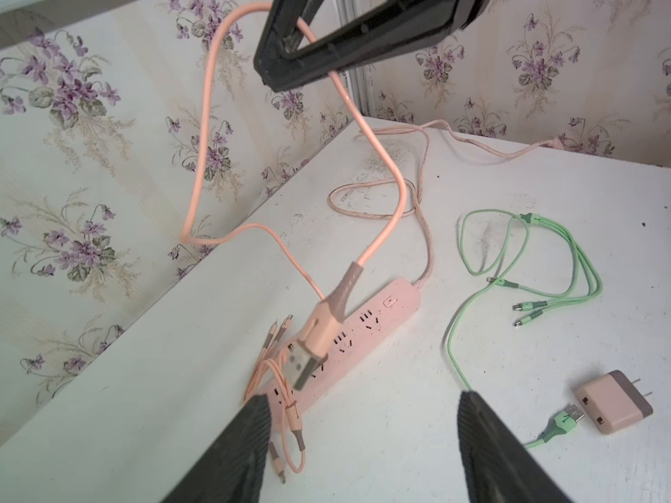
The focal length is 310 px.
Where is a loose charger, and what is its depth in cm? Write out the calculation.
Position in the image: (611, 407)
Edge pixels: (588, 416), (635, 387)
Apparent size = √((635 - 588)² + (416 - 387)²) = 55 px
Physical size ≈ 5.1 cm
Distance from the camera = focal length · physical size / apparent size = 310 · 5.1 / 55 = 28.7 cm
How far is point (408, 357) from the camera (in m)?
0.38
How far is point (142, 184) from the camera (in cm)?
46.4
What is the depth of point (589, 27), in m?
0.52
